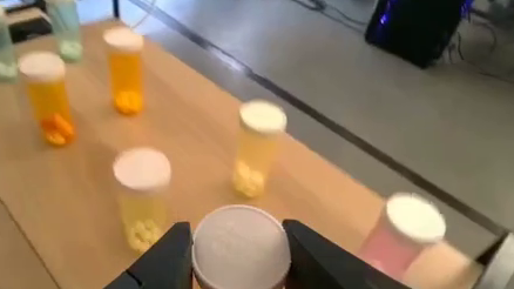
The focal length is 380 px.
Using the yellow medicine bottle seen at 40,65 as the origin, is the white cap seen at 241,248 up or down along the image's vertical axis?
1. down 2. up
-> 1
Pretend the robot grabs the pink bottle seen at 411,226 and brings it to the white cap seen at 241,248. Does the gripper carry it left or right in the frame?
1. left 2. right
-> 1
Which side of the image should the yellow medicine bottle seen at 40,65 move toward to become horizontally centred?
1. right 2. left
-> 1
Judging by the image, which way, down or up, should the yellow medicine bottle seen at 40,65 go to reach the pink bottle seen at 411,226?
1. down 2. up
-> 1
Is the measured width of the yellow medicine bottle seen at 40,65 above 10 millimetres?
1. Yes 2. No
-> 1
Toward the yellow medicine bottle seen at 40,65: does the white cap seen at 241,248 go closer to the camera or farther from the camera?
1. closer 2. farther
-> 2
